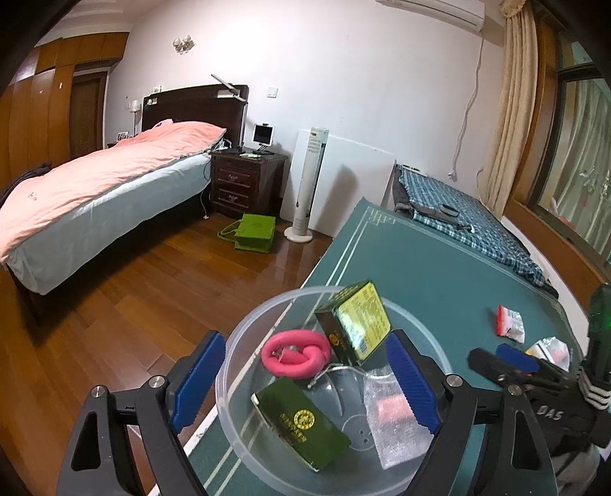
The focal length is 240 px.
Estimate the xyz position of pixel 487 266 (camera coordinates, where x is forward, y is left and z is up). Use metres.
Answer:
(0.460, -0.449, 0.007)

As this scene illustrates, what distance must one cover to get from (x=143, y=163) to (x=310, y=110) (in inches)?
51.01

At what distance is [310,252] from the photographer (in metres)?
1.662

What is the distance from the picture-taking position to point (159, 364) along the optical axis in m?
0.787

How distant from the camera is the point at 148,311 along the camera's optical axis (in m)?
0.975

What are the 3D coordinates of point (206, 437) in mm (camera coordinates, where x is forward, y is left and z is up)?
(150, 86, -145)

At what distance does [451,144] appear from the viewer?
49.76 inches

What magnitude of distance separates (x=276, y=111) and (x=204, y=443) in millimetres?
2057

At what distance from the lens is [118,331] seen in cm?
82.9

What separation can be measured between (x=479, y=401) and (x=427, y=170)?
5.842 feet

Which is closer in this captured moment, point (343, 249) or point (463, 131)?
point (343, 249)

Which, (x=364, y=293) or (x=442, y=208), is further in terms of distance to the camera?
(x=442, y=208)

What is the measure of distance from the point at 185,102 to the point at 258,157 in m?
1.302

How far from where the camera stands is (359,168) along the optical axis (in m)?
1.611

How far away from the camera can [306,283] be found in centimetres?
32.0

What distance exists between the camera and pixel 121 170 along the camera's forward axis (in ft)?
3.496

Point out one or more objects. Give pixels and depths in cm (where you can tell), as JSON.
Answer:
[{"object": "clear plastic bowl", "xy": [244, 439]}, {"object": "pink-covered bed", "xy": [96, 183]}, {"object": "pink ring toy", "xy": [296, 353]}, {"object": "wooden floor", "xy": [115, 305], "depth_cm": 93.0}, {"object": "yellow label", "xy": [357, 324], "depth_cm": 20.9}, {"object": "dark nightstand", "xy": [244, 183], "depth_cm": 162.3}]

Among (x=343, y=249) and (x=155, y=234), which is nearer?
(x=343, y=249)
